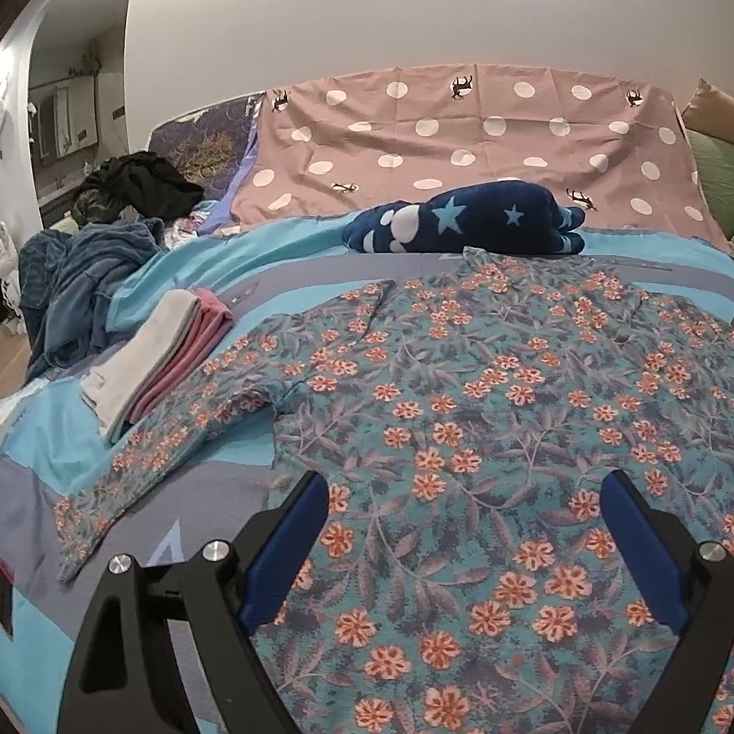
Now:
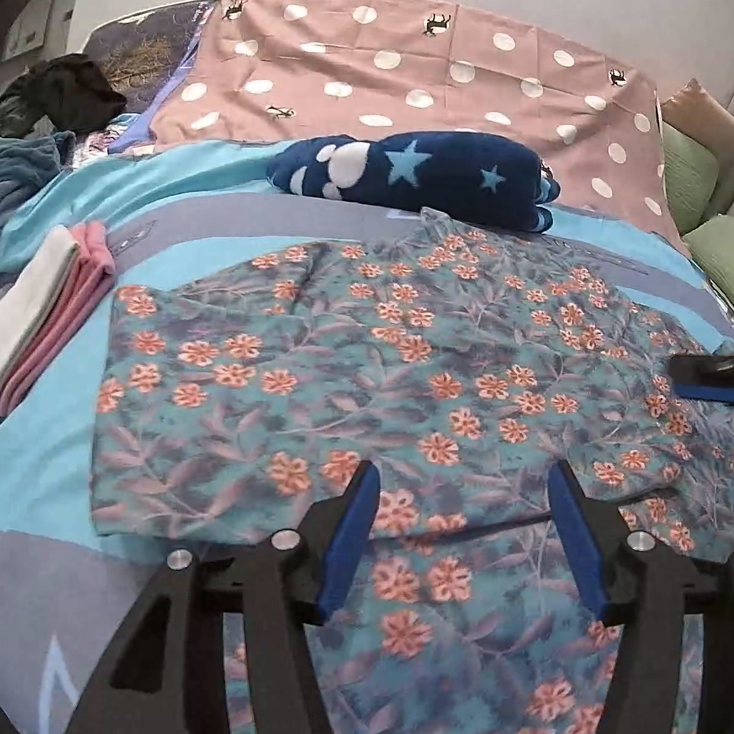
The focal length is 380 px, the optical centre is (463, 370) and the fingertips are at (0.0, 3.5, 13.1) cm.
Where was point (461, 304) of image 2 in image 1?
[492, 308]
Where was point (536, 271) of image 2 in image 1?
[555, 279]
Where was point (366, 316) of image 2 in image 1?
[422, 322]
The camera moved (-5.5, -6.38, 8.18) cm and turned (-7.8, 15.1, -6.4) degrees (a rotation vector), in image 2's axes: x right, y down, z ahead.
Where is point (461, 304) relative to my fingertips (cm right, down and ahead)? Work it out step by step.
In image 1: (492, 308)
Lens distortion: small
With the camera's turn undone = (492, 308) rotated by (7.8, -15.1, 6.4) degrees = (400, 250)
Parallax in x = 400 - 461 = -61 px
Pixels from centre = 400 - 463 = -63 px
Depth = (focal length · move right - pixels from centre · move ahead) / parallax = (380 · (-5.5) - (-63) · 8.18) / (-61) = (-2090 - (-515.34)) / (-61) = -1574.66 / (-61) = 25.8 cm
Right of the camera = (x - centre x) · depth / focal length = (461 - 463) · 25.8 / 380 = -0.1 cm
Down from the camera = (y - centre y) · depth / focal length = (304 - 370) · 25.8 / 380 = -4.5 cm
Offset = (right, down, depth) - fingertips = (-0.1, -4.5, 25.8) - (0.0, 3.5, 13.1) = (-0.1, -8.0, 12.7) cm
Between the fingers? no
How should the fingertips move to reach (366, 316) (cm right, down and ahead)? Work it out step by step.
In image 1: (422, 322)
Lens distortion: small
With the camera's turn undone = (422, 322) rotated by (7.8, -15.1, 6.4) degrees = (322, 252)
Parallax in y = 252 - 316 = -64 px
Pixels from centre = 252 - 370 = -118 px
Depth = (focal length · move down - pixels from centre · move ahead) / parallax = (380 · (-6.38) - (-118) · 8.18) / (-64) = (-2424.4 - (-965.24)) / (-64) = -1459.16 / (-64) = 22.8 cm
Right of the camera ≈ -6.0 cm
Down from the camera ≈ -3.4 cm
Offset = (right, down, depth) - fingertips = (-6.0, -3.4, 22.8) - (0.0, 3.5, 13.1) = (-6.0, -6.9, 9.7) cm
Between the fingers? no
